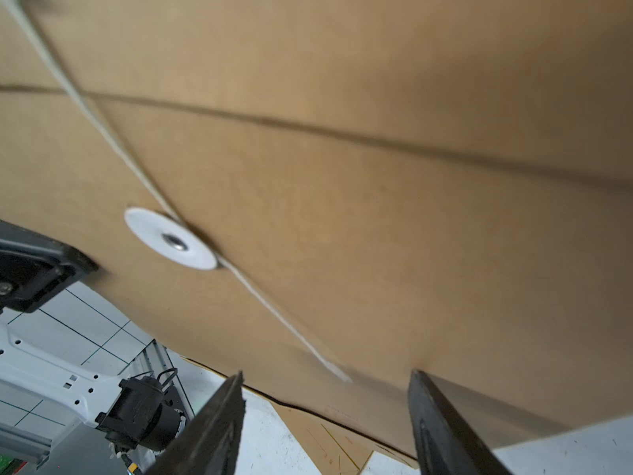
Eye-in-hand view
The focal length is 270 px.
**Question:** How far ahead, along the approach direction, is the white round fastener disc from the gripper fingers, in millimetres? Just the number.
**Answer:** 11

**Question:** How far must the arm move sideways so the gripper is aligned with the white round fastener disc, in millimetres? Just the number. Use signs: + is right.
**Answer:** -50

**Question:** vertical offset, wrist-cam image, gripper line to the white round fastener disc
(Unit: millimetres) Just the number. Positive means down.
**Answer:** -51

